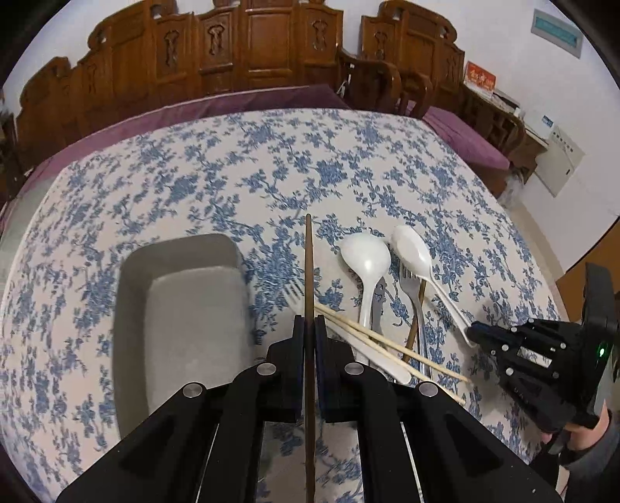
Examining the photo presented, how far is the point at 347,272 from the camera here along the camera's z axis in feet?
0.849

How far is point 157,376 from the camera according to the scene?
17.5 cm

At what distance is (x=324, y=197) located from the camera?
31.9 centimetres

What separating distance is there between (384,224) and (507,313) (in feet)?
0.735

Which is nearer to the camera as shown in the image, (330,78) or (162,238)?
(162,238)

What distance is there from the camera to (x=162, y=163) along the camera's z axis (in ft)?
1.144

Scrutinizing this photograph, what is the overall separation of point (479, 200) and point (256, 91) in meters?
0.986

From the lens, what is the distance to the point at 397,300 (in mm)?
245

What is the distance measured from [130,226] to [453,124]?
50.90 inches

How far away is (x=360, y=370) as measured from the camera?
77 mm

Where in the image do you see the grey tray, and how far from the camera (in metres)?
[131,293], 0.187 metres

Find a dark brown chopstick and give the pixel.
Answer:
(309, 263)

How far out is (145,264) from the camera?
203 millimetres

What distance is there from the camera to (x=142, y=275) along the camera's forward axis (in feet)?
0.676

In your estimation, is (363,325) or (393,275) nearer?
(363,325)

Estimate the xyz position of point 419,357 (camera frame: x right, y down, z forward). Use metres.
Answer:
(0.108, 0.092, 0.204)

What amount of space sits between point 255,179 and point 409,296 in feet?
0.861

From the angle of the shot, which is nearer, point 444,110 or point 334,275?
point 334,275

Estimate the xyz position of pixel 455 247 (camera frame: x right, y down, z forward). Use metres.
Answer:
(0.210, -0.024, 0.296)
